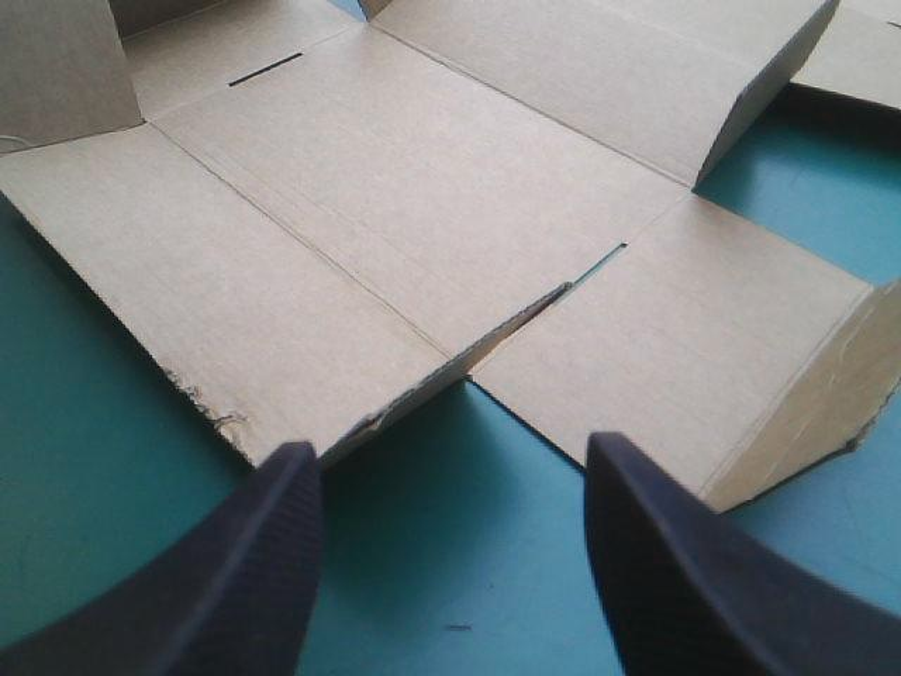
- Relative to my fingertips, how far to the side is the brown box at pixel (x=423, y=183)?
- Left 0.011 m.
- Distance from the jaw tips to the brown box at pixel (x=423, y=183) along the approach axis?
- Approx. 0.288 m.
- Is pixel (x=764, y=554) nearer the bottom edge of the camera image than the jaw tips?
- Yes.
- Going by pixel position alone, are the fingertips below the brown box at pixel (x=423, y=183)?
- Yes.
